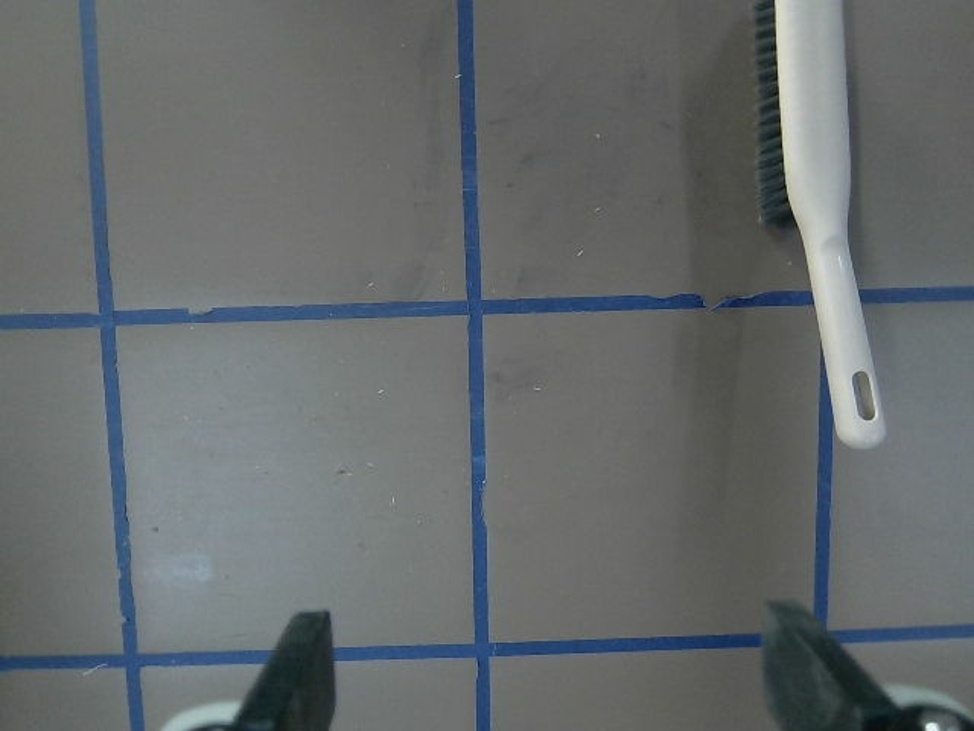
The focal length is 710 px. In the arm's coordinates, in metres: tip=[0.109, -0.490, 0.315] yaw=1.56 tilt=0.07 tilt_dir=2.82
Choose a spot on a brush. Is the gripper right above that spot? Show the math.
Brush: at (799, 34)
Going straight down, the gripper lands at: (502, 437)
Offset right in the image: about 0.171 m
Offset up in the image: about 0.232 m
Image right, in the arm's axes = (cos(yaw), sin(yaw)) = (cos(1.56), sin(1.56)) = (0.011, 1.000)
Image up, in the arm's axes = (-sin(yaw), cos(yaw)) = (-1.000, 0.011)
Move = offset right * image right + offset up * image up = 0.171 * (0.011, 1.000) + 0.232 * (-1.000, 0.011) = (-0.230, 0.174) m
New position = tip + move = (0.109, -0.490) + (-0.230, 0.174) = (-0.121, -0.316) m
Length of the move = sqrt((-0.230)^2 + 0.174^2) = 0.288 m
Lined up (within 0.02 m)? 0.288 >= 0.02, so no
